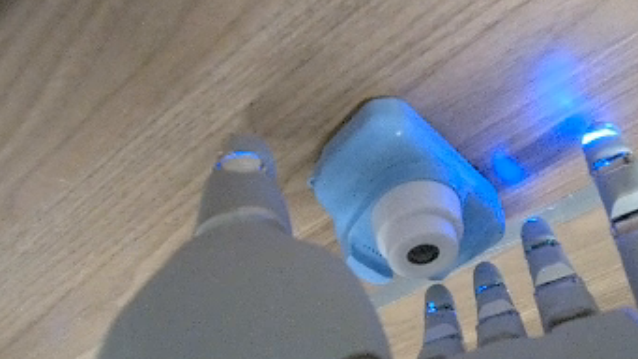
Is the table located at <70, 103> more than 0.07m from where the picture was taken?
Yes.
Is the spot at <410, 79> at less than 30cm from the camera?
Yes.
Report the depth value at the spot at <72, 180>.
Around 19.4cm.
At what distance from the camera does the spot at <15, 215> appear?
Around 20.7cm.
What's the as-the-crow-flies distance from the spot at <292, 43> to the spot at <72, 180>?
Around 11.1cm.
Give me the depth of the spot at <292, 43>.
Around 15.3cm.
